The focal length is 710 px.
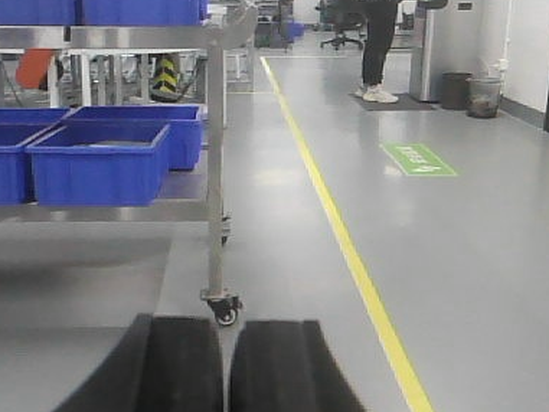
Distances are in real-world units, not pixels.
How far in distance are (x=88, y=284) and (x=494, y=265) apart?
1400 millimetres

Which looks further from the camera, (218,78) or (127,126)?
(127,126)

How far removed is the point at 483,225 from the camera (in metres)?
2.970

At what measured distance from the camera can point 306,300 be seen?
7.392 ft

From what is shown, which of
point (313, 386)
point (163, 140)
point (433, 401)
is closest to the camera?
point (313, 386)

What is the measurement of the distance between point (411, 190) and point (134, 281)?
5.154 feet

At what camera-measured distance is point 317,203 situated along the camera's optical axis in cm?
319.0

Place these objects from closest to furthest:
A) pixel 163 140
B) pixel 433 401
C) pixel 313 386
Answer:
pixel 313 386 < pixel 433 401 < pixel 163 140

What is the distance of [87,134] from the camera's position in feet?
7.613

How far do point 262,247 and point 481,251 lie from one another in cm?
79.5

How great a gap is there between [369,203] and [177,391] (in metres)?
3.145

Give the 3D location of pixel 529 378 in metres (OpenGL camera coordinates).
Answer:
(0.635, -0.432, -1.880)

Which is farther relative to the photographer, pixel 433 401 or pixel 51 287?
pixel 51 287

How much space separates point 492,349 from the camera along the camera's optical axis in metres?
2.014

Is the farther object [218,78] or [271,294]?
[271,294]

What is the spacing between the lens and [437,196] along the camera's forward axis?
10.912 ft

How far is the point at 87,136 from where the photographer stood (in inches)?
91.16

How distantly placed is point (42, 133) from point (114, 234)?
0.763 metres

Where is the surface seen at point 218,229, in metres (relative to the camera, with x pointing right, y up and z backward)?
(-0.157, -0.067, -1.994)

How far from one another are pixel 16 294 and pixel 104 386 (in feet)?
7.551

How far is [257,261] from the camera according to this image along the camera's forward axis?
2.542 m

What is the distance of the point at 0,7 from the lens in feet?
6.013

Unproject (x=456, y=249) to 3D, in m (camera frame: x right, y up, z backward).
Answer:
(0.662, -0.161, -2.710)
